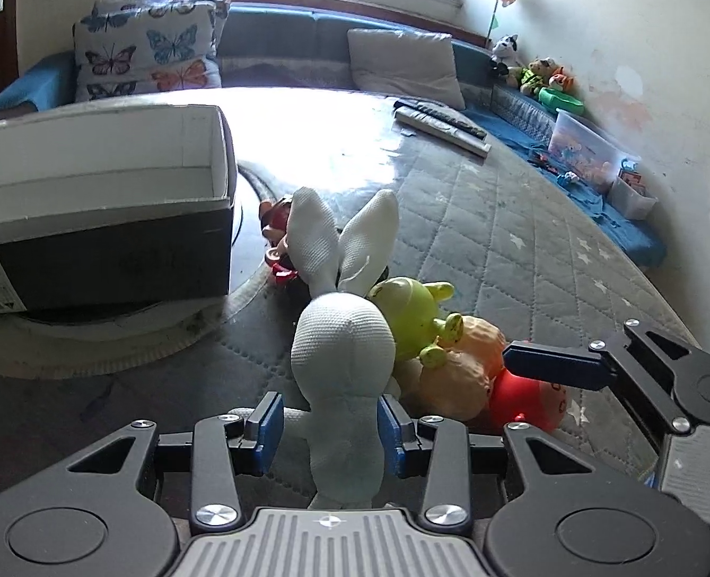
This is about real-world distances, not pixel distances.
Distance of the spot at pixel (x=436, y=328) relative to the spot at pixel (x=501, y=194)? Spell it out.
thirty-two centimetres

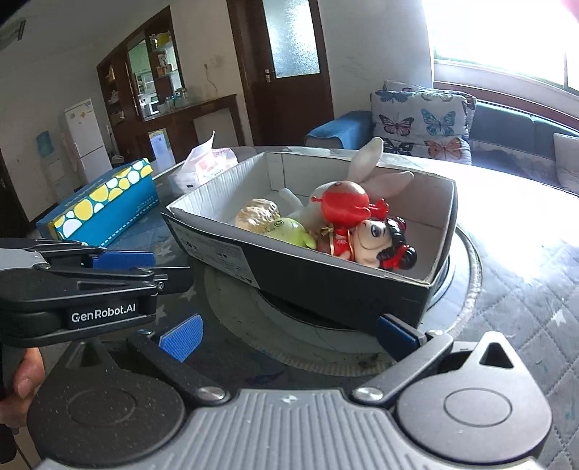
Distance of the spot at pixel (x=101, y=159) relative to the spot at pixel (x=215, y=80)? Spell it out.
two hundred forty-two centimetres

